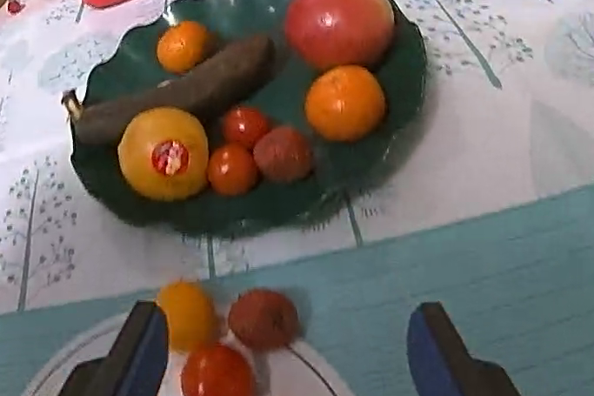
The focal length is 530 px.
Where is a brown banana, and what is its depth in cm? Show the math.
Position in the image: (182, 91)
Opposite edges: (73, 137), (276, 60)
Size in pixels = √((276 - 73)² + (137 - 60)²) = 217 px
Real size ≈ 14.6 cm
Distance from the camera = focal length · real size / size in pixels = 530 · 14.6 / 217 = 35.7 cm
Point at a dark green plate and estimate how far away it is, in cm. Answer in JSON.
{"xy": [373, 158], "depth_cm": 28.1}
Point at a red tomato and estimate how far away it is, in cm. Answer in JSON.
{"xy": [218, 381], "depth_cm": 21.9}
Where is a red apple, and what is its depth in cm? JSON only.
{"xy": [340, 23], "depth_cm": 30.6}
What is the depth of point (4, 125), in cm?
41.8
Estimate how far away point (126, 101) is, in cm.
33.1
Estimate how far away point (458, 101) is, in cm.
32.3
